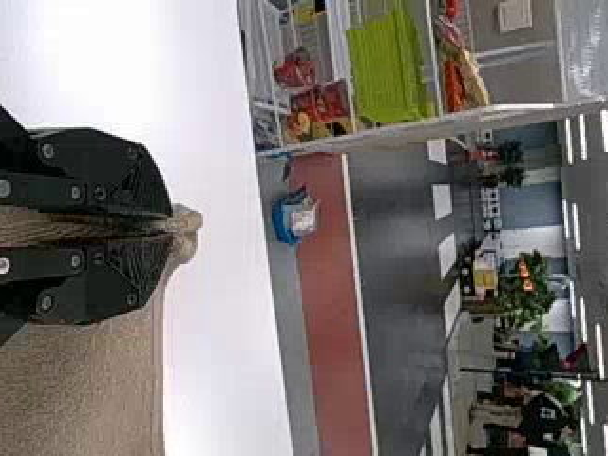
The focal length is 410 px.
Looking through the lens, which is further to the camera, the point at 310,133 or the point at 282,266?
the point at 282,266

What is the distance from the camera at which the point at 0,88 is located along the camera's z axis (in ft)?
0.902

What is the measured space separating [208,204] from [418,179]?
542.7 cm

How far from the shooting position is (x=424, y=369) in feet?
16.157

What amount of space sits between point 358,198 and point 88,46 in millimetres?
3023

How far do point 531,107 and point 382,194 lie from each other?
8.865 ft

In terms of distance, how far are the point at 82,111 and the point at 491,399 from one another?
893.2 cm

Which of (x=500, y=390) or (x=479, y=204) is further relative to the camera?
(x=479, y=204)

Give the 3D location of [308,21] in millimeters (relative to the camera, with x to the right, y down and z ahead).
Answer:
(24, -1046, 2074)

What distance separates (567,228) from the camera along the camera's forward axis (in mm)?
10599

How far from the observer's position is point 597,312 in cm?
879.5

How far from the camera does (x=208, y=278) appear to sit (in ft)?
1.429

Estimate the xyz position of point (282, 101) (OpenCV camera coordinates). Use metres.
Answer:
(-0.079, -0.459, 1.493)

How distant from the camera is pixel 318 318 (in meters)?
2.453

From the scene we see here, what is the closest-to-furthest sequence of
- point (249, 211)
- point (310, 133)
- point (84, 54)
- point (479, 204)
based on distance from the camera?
point (84, 54) < point (249, 211) < point (310, 133) < point (479, 204)

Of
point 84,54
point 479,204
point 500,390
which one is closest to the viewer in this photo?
point 84,54

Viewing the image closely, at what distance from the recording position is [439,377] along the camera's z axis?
18.751 feet

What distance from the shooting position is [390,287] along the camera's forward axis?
3910 millimetres

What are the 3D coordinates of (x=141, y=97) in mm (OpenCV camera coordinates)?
(-148, -119, 376)

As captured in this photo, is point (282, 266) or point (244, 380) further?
point (282, 266)

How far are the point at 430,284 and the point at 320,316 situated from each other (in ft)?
11.915

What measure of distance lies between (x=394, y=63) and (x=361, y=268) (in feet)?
6.981

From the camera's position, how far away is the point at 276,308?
6.690 ft
